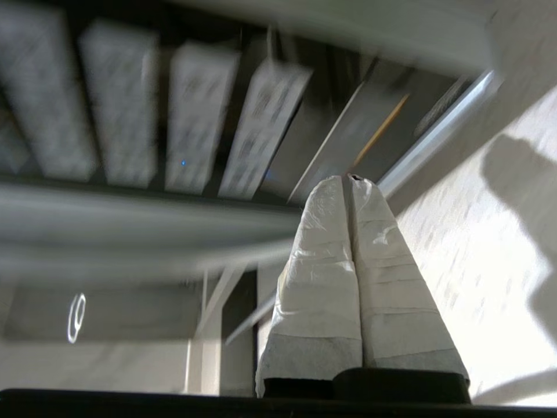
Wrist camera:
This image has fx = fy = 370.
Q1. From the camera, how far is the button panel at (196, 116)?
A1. Approximately 117 millimetres.

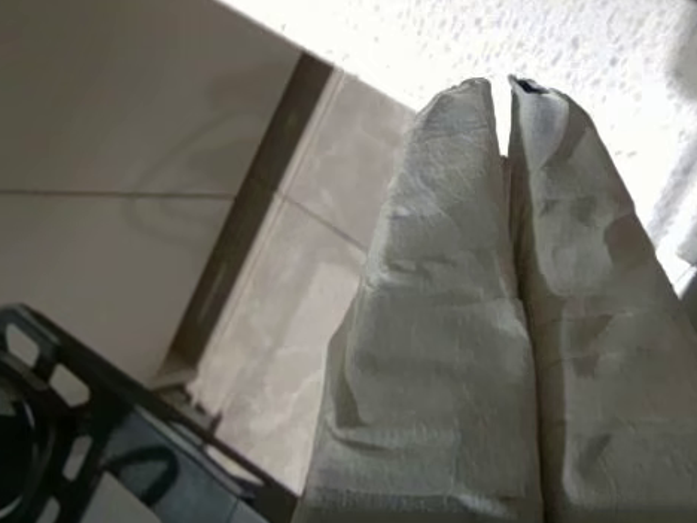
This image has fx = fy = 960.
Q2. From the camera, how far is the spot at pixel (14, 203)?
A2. Approximately 1126 millimetres.

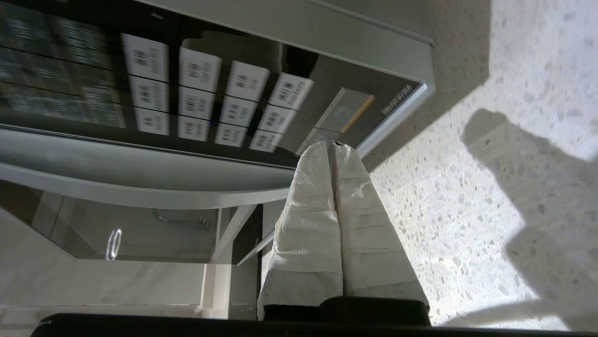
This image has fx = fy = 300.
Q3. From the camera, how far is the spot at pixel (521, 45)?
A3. Approximately 129 millimetres.

